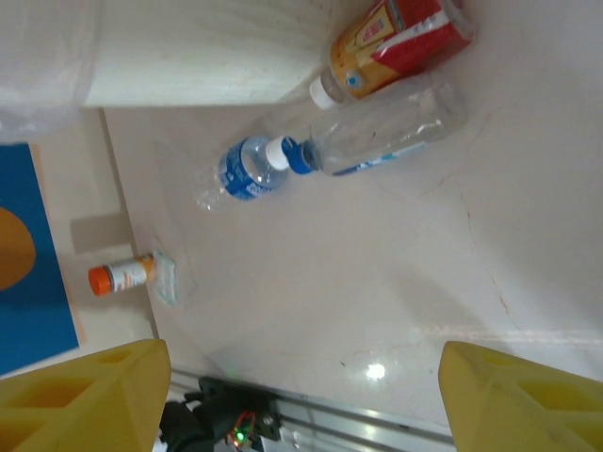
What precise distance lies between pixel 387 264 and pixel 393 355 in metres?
0.095

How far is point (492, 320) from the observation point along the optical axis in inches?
11.76

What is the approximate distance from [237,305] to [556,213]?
414 mm

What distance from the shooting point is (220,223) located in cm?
53.8

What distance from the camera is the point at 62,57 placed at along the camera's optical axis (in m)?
0.178

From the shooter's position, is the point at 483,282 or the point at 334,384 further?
the point at 334,384

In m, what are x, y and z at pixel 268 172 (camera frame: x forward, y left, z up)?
(0.396, 0.033, 0.057)

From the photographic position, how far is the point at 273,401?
52.5 centimetres

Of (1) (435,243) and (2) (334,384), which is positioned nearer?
(1) (435,243)

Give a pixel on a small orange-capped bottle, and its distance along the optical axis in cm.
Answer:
[121,276], 65.2 cm

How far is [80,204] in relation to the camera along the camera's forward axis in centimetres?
76.4

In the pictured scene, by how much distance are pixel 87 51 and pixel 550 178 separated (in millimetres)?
296

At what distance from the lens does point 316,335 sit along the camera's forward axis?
17.38 inches

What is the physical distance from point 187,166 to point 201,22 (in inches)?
14.83

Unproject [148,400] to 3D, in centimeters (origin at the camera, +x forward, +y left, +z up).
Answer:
(8.3, 3.4, -3.9)

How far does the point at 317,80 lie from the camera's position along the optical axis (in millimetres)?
325

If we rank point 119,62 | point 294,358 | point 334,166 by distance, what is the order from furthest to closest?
point 294,358 → point 334,166 → point 119,62

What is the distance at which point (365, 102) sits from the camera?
0.285m
